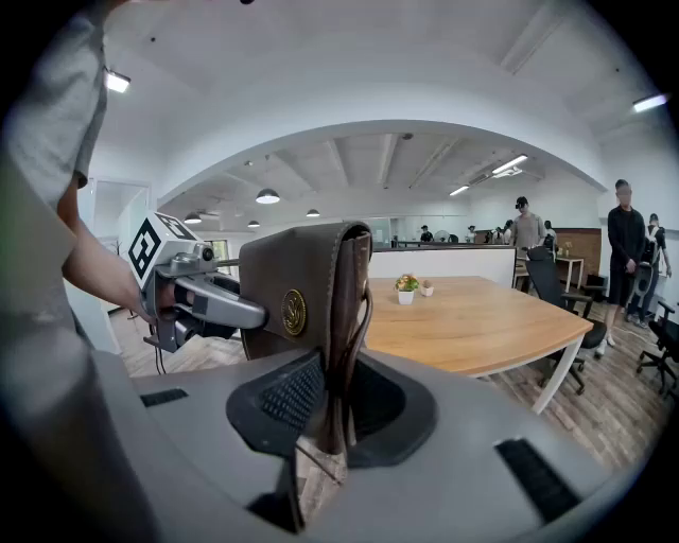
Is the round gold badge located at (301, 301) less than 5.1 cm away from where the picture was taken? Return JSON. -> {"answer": false}
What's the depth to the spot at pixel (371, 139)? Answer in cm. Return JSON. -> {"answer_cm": 315.7}
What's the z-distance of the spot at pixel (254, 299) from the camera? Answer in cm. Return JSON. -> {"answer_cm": 13.2}
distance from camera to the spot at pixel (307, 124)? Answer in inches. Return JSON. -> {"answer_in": 46.8}
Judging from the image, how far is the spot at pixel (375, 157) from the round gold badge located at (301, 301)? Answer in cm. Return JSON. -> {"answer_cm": 506.6}
